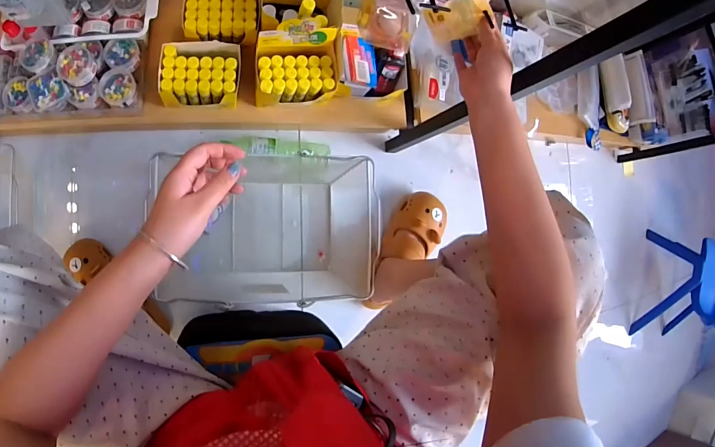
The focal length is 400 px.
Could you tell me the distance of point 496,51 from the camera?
15.80 inches

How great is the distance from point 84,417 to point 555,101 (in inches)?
41.10

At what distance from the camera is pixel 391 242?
77.4 centimetres

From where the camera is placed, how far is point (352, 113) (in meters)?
0.69

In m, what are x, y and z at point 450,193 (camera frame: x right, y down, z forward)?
(0.207, -0.062, 0.868)

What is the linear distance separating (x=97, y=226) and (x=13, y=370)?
0.53 m

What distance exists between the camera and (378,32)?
0.43 m

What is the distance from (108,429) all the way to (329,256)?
529 mm

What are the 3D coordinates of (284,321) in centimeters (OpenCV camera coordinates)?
(-11.8, 16.8, 65.9)

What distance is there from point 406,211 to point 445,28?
0.41 m

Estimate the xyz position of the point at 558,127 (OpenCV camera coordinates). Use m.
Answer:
(0.496, -0.211, 0.858)

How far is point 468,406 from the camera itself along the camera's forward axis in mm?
405

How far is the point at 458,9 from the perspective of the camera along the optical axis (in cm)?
41.5

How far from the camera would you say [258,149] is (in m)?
0.69

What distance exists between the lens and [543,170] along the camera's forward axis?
1.00m

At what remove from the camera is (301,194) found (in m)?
0.77
